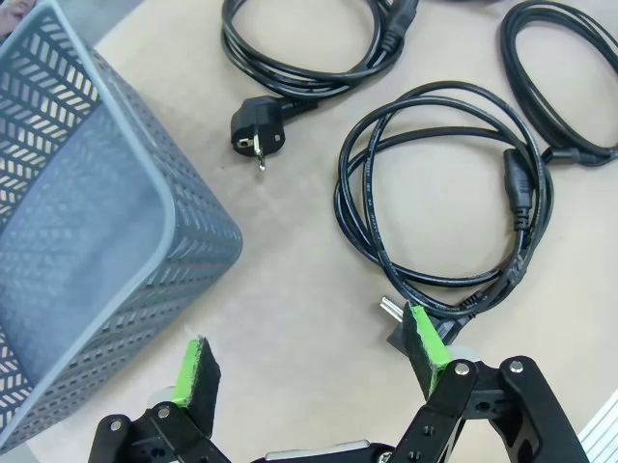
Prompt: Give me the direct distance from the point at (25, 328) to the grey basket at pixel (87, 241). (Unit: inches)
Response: It's about 5.1 in.

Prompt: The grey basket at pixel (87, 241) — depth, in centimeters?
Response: 25.9 cm from the camera.

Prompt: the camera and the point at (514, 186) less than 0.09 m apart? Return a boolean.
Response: false

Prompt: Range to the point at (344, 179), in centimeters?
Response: Approximately 23.3 cm.

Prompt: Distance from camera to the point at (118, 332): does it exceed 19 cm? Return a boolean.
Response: false

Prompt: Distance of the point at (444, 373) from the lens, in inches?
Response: Estimated at 3.7 in.

